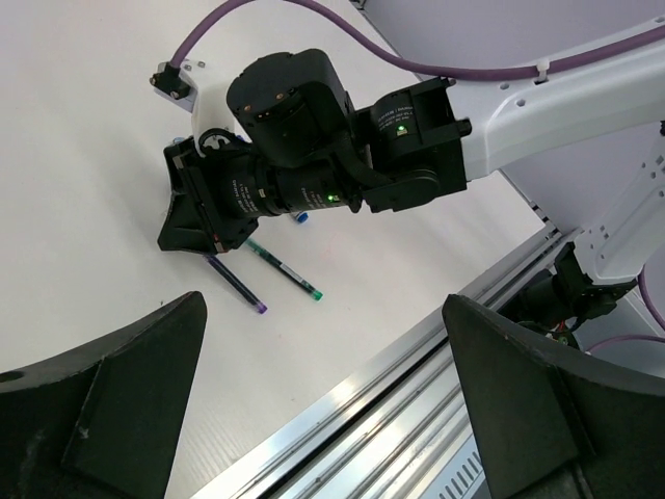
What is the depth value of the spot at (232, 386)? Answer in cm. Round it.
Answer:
Approx. 38 cm
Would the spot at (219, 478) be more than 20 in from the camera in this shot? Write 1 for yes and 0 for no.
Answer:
0
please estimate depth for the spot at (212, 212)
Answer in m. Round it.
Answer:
Approx. 0.34 m
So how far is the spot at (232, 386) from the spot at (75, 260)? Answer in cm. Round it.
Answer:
Approx. 19 cm
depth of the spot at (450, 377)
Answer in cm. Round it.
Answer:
Approx. 49 cm
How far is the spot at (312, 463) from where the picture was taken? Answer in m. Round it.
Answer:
Approx. 0.37 m
